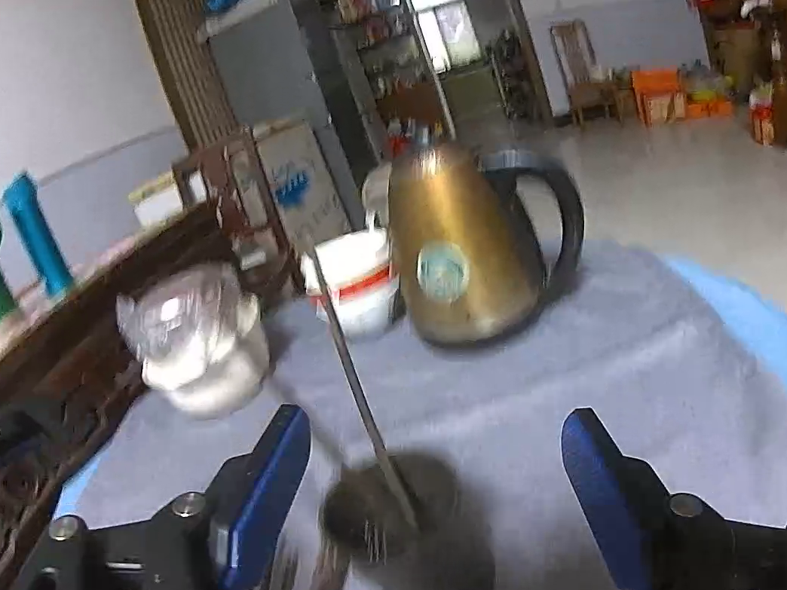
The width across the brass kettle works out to 20.0 cm.
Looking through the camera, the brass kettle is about 43.8 cm away.
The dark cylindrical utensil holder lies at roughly 20.5 cm from the camera.
